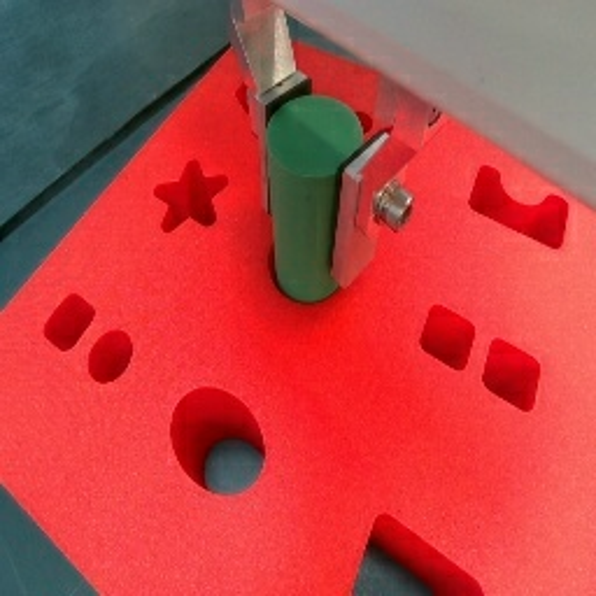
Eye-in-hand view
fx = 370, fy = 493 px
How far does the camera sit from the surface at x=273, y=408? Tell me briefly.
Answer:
Close to 13.4 centimeters.
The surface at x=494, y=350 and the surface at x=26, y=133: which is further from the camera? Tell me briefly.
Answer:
The surface at x=26, y=133 is further.
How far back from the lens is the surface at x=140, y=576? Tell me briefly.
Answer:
It's 11.4 centimeters away.
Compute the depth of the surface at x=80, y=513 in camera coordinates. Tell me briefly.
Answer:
12.1 centimeters or so.
